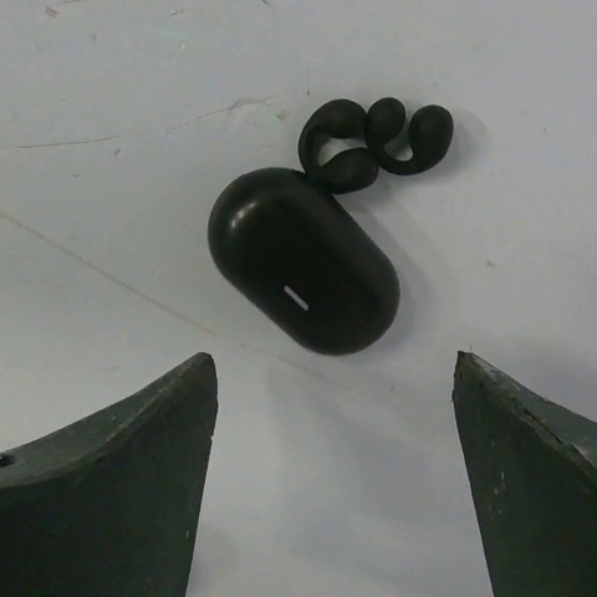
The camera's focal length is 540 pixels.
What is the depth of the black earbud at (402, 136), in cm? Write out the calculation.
Actual size ≈ 2.6 cm
Endpoints: (366, 130), (449, 146)
Size in pixels = √((449 − 366)² + (146 − 130)²) = 85 px
Distance from the camera = focal length × actual size ÷ size in pixels = 540 × 2.6 ÷ 85 = 16.5 cm
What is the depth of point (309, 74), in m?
0.156
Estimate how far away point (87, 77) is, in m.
0.144
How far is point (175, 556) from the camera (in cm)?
11.0
